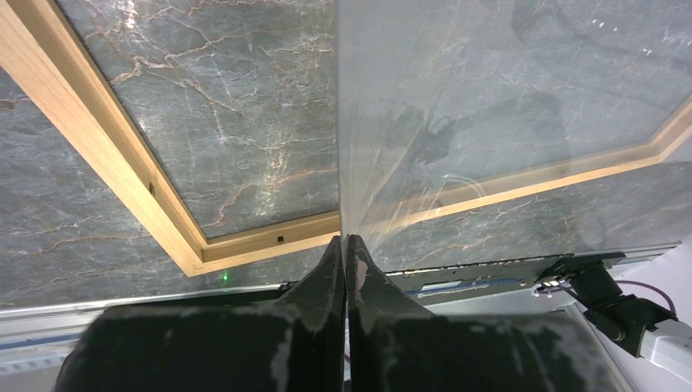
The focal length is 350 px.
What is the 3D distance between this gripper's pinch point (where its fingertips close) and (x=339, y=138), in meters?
0.083

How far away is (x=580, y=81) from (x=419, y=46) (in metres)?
0.131

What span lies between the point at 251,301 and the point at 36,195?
204mm

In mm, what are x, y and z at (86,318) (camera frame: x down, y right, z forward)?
(102, -223, 294)

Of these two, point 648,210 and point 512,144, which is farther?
point 648,210

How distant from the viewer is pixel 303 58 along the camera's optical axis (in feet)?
0.537

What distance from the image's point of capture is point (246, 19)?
0.469 feet

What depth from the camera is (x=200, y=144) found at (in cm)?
18.7

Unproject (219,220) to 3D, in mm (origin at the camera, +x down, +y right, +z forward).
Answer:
(16, -91, 241)

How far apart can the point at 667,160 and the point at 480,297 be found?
0.329 metres

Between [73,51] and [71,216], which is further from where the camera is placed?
[71,216]

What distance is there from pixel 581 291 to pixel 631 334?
0.090 meters

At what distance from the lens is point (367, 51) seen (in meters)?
0.170

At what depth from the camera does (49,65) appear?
12.4cm

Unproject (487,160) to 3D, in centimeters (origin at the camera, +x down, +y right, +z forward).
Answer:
(-2.9, 10.6, 27.6)

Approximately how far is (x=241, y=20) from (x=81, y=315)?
0.285m

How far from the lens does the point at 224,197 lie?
22.4cm

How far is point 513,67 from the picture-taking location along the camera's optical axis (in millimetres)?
206

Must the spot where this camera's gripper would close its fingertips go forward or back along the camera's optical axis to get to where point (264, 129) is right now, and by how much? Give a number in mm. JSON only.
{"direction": "forward", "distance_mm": 41}

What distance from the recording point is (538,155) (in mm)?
292

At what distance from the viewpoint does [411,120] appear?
21.7 centimetres

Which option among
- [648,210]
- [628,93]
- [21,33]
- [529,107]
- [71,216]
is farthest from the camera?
[648,210]

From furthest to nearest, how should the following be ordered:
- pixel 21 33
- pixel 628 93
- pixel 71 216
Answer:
pixel 628 93 → pixel 71 216 → pixel 21 33

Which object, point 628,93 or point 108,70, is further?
point 628,93

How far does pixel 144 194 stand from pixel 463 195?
229 millimetres

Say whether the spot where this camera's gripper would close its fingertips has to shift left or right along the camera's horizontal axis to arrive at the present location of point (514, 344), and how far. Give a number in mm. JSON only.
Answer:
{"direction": "right", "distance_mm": 17}

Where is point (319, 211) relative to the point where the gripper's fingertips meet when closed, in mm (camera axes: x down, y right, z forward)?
(-8, -22, 116)
